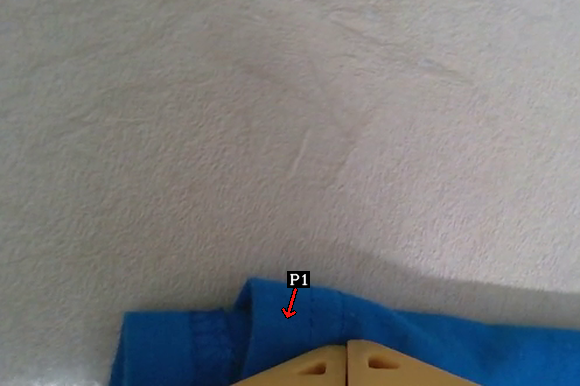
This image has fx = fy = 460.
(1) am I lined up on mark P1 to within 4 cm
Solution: Yes
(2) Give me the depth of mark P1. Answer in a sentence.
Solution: The distance between the lens and mark P1 is 8.9 cm.
